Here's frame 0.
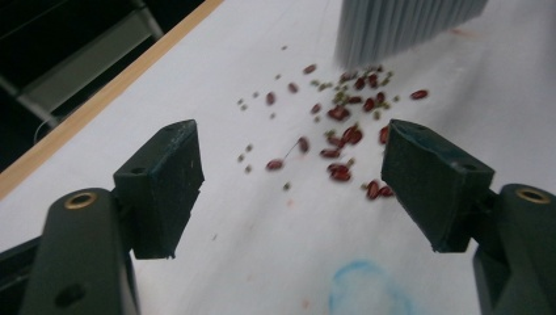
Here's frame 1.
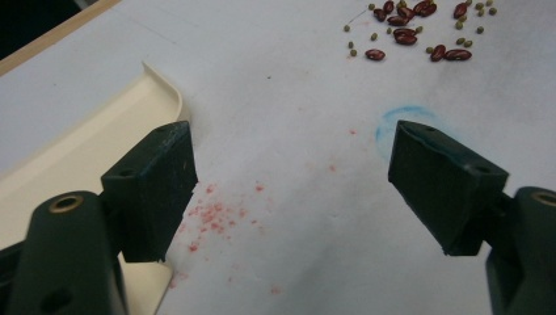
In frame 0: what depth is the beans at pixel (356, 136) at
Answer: 23.7 centimetres
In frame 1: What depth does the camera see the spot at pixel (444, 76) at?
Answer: 19.1 centimetres
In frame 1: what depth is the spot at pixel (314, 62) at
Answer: 22.5 centimetres
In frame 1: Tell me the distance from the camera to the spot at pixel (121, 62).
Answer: 28.5 centimetres
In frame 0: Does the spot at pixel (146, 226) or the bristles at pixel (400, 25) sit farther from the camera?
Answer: the bristles at pixel (400, 25)
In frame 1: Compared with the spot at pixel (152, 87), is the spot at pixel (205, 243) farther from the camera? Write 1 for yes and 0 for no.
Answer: 0
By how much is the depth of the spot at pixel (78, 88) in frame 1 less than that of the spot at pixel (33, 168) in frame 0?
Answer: 9.5 centimetres
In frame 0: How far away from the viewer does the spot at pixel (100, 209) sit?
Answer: 6.8 centimetres
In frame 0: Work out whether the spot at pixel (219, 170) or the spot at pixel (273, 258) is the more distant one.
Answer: the spot at pixel (219, 170)
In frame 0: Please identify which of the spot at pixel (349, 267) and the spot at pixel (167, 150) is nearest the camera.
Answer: the spot at pixel (167, 150)
